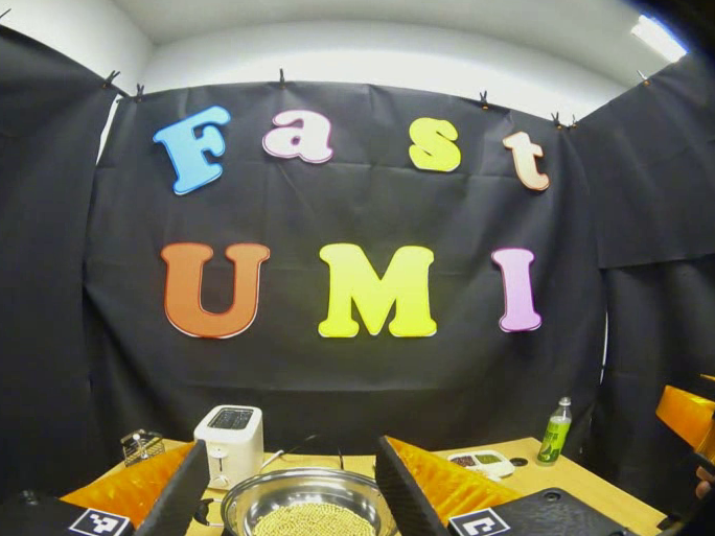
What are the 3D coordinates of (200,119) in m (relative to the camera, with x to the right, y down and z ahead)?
(-0.545, -0.643, 1.025)

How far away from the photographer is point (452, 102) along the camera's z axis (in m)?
1.14

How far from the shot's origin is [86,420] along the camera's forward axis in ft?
2.47

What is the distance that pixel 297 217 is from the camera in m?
1.02

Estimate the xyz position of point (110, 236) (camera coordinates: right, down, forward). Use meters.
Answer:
(-0.826, -0.146, 0.906)

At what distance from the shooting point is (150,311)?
0.90 m

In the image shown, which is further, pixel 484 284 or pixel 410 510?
pixel 484 284

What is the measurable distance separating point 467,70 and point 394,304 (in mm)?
1285

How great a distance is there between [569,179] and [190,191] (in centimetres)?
133.0

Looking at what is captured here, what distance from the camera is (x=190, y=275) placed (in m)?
0.94

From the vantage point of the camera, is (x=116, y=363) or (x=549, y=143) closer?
(x=116, y=363)

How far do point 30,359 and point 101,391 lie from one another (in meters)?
0.29

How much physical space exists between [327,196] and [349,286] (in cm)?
33.0

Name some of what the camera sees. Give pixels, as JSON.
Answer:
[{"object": "pale wooden table", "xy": [576, 479]}]

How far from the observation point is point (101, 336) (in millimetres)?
836

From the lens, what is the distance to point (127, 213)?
0.94 meters

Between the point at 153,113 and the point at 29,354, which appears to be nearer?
the point at 29,354

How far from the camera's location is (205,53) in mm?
1332
